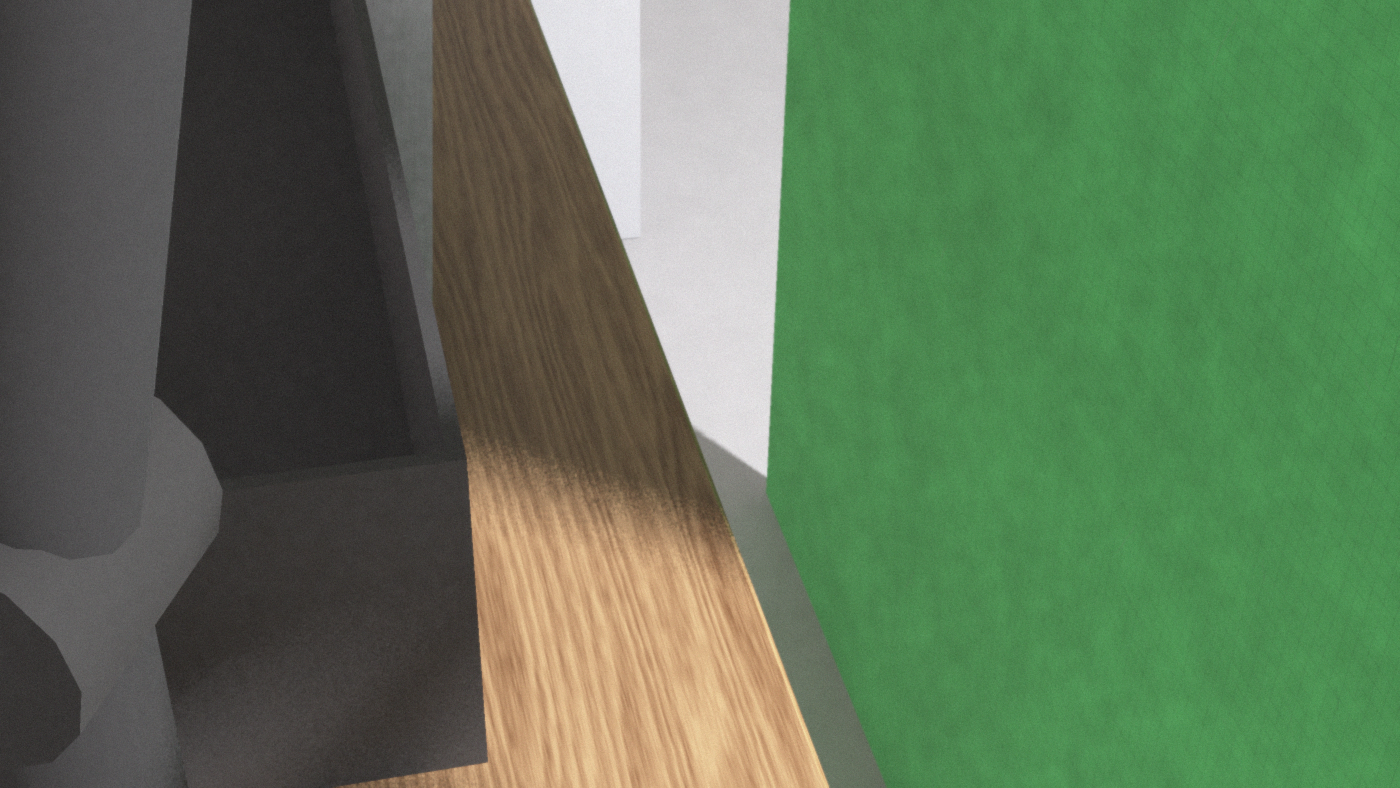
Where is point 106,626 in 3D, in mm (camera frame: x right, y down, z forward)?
(-127, 50, 423)

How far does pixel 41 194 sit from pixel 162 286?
0.04 meters

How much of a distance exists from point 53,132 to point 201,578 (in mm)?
218

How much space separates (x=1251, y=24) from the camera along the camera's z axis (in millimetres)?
904

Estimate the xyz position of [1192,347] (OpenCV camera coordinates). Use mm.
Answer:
(251, -24, 1006)

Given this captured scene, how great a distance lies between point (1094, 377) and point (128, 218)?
2.749 ft

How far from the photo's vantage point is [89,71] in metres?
0.34

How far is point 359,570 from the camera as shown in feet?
1.81

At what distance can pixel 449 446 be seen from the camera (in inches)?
21.27

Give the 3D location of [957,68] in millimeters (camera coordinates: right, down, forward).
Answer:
(169, -213, 1294)

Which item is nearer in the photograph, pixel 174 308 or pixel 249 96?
pixel 174 308

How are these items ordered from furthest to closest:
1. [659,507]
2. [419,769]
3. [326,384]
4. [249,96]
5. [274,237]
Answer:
[249,96]
[274,237]
[326,384]
[659,507]
[419,769]

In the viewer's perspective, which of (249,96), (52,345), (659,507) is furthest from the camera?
(249,96)

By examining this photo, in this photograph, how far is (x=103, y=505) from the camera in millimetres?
415

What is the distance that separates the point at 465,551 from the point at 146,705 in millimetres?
115

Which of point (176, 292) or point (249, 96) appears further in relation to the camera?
point (249, 96)

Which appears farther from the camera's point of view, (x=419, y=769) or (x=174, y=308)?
(x=174, y=308)

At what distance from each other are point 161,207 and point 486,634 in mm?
302

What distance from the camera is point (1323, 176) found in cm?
85.9

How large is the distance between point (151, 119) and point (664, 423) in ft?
1.32

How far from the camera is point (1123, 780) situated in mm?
1170

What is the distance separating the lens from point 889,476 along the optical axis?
5.141ft

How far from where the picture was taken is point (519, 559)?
68.3 centimetres
